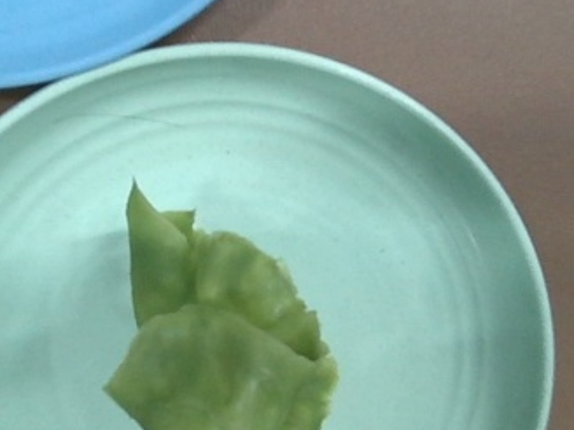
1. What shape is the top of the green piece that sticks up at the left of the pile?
A sharp point
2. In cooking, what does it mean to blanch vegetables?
Boil briefly, then cool in ice water
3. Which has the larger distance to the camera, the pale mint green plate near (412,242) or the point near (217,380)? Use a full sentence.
Of the pale mint green plate near (412,242) and the point near (217,380), the more remote from the camera is the pale mint green plate.
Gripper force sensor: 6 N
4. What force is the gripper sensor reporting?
6 N
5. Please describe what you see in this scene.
A pale mint plate sits on a brown surface with some soft-looking, folded green pieces on it. Part of a blue dish shows in the top left corner.
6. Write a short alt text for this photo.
Folded green pieces resting on a mint-coloured plate, with a blue dish partly in view.
